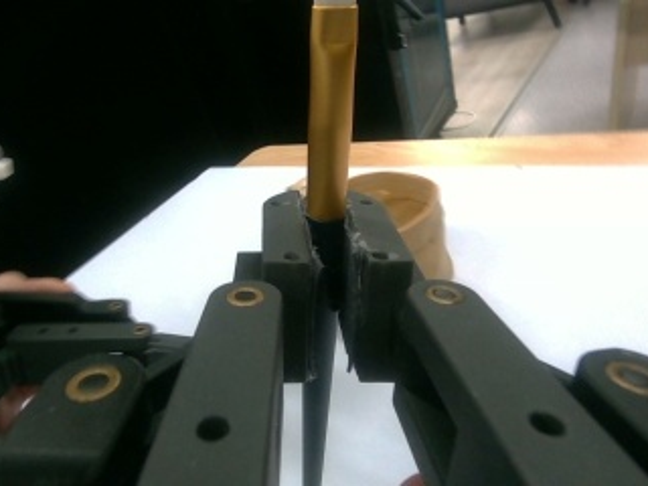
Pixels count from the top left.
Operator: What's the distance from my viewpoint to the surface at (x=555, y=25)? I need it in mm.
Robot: about 2915mm
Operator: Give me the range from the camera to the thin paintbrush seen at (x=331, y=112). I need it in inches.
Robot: about 4in
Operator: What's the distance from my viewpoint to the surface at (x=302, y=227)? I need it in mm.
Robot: about 92mm
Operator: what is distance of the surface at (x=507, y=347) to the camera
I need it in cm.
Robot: about 6cm
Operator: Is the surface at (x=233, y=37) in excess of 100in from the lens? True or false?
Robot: false
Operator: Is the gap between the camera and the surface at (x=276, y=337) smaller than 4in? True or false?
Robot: true
